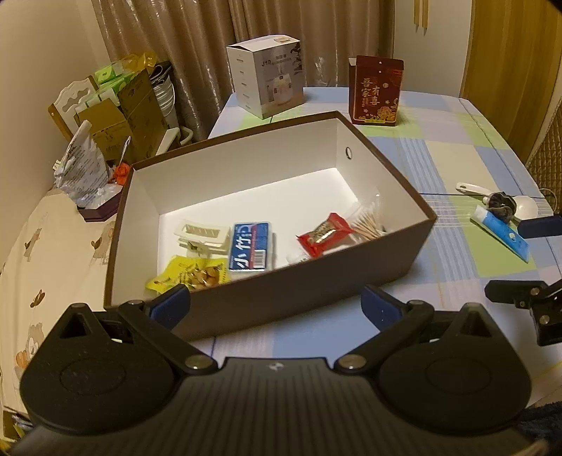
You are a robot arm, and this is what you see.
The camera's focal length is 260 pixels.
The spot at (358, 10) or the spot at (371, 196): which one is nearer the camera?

the spot at (371, 196)

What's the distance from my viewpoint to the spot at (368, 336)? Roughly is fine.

270 millimeters

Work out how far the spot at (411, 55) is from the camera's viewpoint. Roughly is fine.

962 millimeters

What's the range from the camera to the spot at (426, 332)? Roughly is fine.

81 millimeters

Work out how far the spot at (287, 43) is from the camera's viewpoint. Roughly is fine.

498 millimeters

